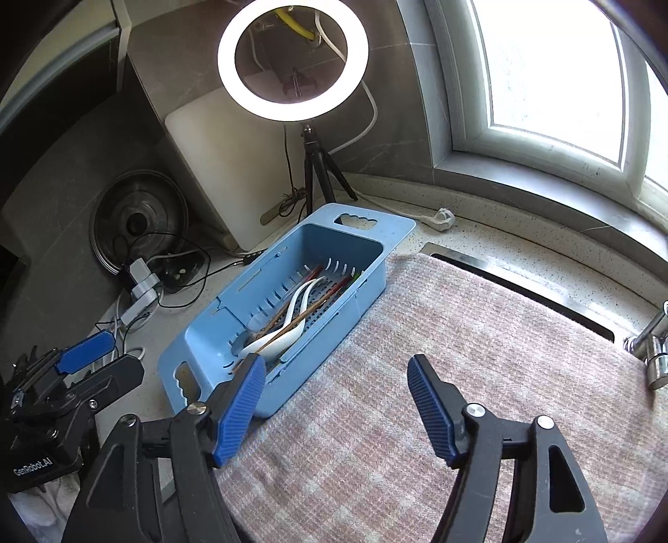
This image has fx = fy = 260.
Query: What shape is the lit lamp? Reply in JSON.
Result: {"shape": "ring"}
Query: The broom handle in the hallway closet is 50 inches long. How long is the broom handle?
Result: The broom handle is 50 inches long.
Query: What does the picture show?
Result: Black robot grippers with blue pads reach over a kitchen counter holding a blue plastic basket of utensils, a checked cloth and a lit lamp by a window.
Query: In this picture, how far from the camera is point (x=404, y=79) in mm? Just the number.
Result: 304
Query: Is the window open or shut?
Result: Shut
